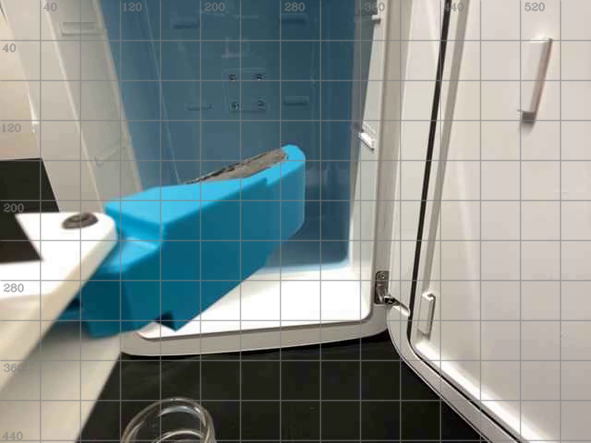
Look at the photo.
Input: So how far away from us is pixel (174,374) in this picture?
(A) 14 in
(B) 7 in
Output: (A)
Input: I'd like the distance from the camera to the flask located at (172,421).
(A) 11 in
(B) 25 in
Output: (A)
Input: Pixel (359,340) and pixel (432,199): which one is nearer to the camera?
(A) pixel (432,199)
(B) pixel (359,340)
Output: (A)
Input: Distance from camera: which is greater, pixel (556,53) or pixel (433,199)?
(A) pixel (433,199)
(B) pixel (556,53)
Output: (A)
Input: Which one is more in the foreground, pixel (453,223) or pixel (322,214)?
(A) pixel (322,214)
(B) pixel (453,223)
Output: (B)
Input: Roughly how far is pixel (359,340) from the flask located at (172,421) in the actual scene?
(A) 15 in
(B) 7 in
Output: (B)
